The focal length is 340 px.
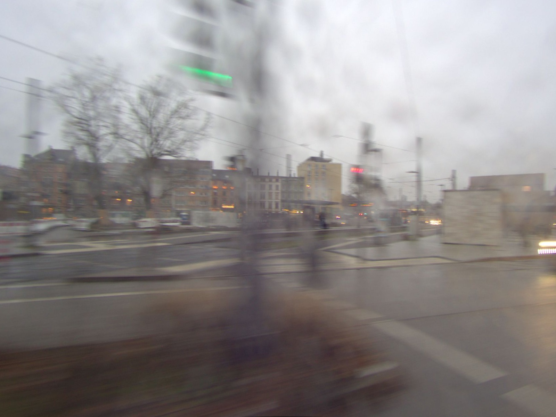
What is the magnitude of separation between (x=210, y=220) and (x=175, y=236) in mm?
16463

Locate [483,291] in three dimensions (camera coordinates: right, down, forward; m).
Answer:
(10.68, 4.13, 17.51)

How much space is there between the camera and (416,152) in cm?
2507

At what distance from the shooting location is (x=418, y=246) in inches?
590

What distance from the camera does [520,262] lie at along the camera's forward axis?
1712 cm

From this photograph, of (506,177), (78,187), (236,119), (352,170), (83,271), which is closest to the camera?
(236,119)

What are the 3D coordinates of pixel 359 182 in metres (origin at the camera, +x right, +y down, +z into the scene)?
(2.74, -0.82, 11.44)

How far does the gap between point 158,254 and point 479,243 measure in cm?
1585

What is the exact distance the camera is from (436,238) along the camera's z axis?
62.5 feet

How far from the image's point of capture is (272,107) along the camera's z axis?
2942 millimetres

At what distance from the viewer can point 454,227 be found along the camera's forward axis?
18.5 meters

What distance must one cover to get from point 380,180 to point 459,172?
4.95 meters

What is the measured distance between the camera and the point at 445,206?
740 inches

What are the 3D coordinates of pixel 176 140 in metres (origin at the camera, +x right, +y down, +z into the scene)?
(-13.35, -8.59, 45.44)

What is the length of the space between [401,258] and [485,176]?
46.9 metres

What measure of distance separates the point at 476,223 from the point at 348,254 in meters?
9.59

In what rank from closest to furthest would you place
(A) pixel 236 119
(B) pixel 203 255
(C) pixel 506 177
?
(A) pixel 236 119
(B) pixel 203 255
(C) pixel 506 177

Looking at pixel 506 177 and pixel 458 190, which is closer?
pixel 458 190

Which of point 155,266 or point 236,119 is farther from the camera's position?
point 155,266

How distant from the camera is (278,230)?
9.56 ft

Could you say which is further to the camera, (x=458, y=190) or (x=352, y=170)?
(x=458, y=190)

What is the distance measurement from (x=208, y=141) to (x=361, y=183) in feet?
17.7

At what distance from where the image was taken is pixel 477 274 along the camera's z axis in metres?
17.8
